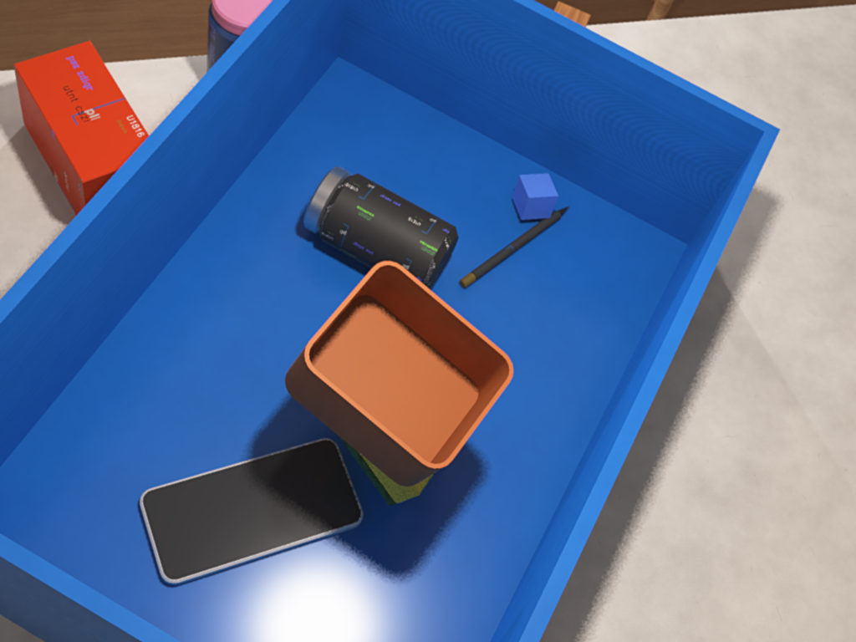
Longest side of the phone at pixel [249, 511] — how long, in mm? about 155 millimetres
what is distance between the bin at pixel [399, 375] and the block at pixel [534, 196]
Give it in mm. about 265 millimetres
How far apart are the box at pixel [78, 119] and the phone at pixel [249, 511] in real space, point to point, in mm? about 345 millimetres
